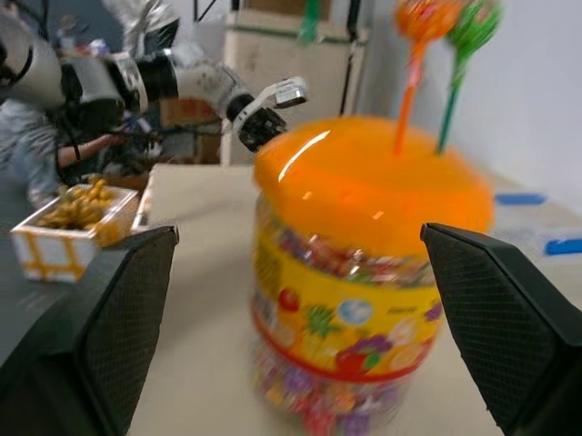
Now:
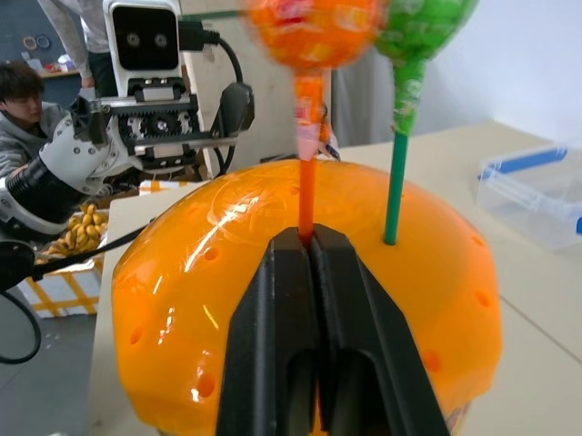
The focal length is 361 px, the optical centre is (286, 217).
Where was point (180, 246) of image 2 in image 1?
[306, 141]
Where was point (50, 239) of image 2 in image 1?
[130, 167]
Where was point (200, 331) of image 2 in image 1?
[329, 174]
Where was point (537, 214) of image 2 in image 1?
[515, 238]
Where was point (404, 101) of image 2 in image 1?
[462, 70]
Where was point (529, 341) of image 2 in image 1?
hidden
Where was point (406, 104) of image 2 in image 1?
[463, 72]
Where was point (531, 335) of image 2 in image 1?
hidden
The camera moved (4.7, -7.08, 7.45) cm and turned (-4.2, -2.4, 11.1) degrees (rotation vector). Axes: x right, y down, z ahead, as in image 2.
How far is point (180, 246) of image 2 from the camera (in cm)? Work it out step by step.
Same point in image 1: (306, 141)
Lens distortion: small
Corrected for the turn = (306, 141) rotated by (4.2, 2.4, -11.1) degrees = (304, 109)
Shift in y = 109 − 246 = -137 px
Pixels from centre = 109 − 217 = -108 px
Depth = (focal length × move down − pixels from centre × move ahead) / shift = (361 × (-7.08) − (-108) × 7.45) / (-137) = (-2555.88 − (-804.6)) / (-137) = -1751.28 / (-137) = 12.8 cm
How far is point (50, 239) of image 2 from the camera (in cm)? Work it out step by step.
Same point in image 1: (130, 167)
Lens distortion: small
Corrected for the turn = (130, 167) rotated by (4.2, 2.4, -11.1) degrees = (137, 170)
Shift in x = 137 − 50 = 87 px
Pixels from centre = 137 − 286 = -149 px
Depth = (focal length × move right − pixels from centre × move ahead) / shift = (361 × 4.7 − (-149) × 7.45) / 87 = (1696.7 − (-1110.05)) / 87 = 2806.75 / 87 = 32.3 cm
